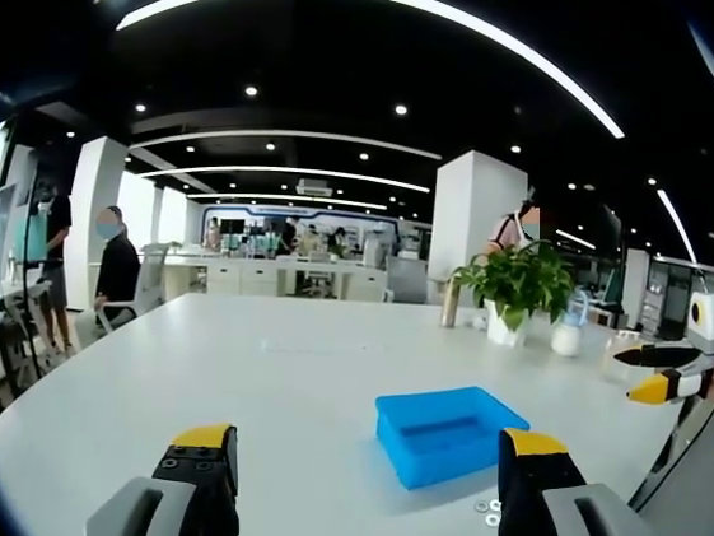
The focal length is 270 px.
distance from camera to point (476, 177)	2.86 metres
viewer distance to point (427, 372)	0.51 metres
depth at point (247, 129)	3.12 metres
